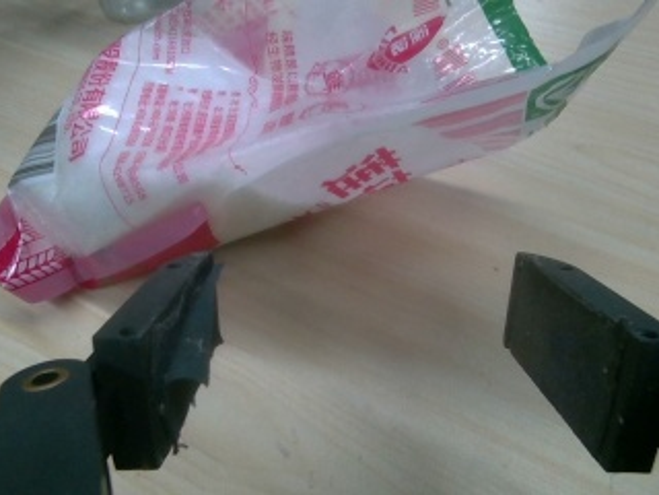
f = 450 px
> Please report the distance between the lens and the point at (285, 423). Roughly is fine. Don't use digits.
fourteen centimetres
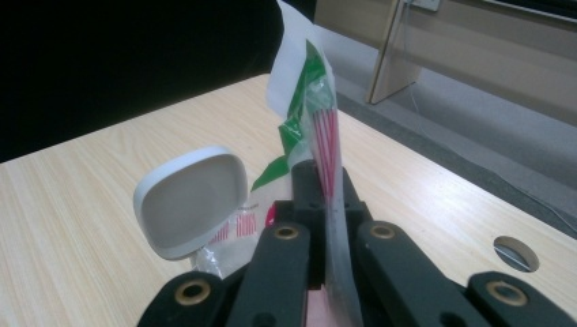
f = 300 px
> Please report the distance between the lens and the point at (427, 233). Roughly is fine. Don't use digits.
thirty-seven centimetres
